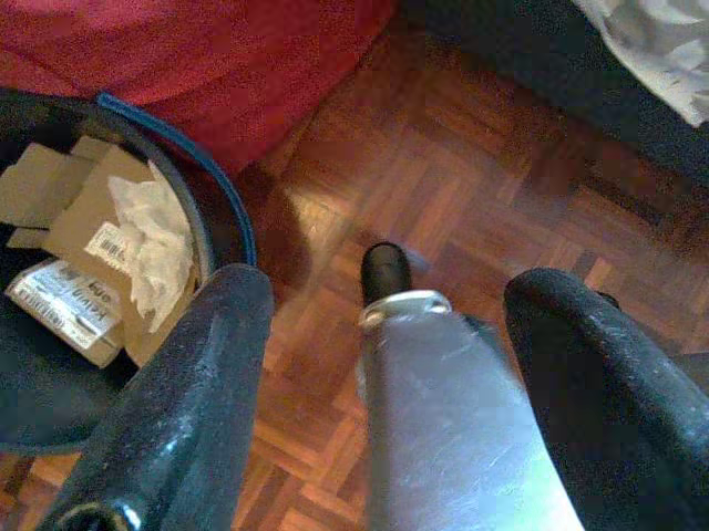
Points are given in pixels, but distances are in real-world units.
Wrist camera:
I'd like to know the distance between pixel (x=100, y=66) and pixel (x=106, y=376).

Around 13.1 in

I'd like to know the distance between pixel (x=332, y=111) and pixel (x=195, y=308).

Around 23.1 in

I'd like to know the distance between pixel (x=212, y=423) and pixel (x=449, y=60).

Around 25.2 in

Tell me whether pixel (x=332, y=111) is closer to the camera than pixel (x=127, y=118).

No

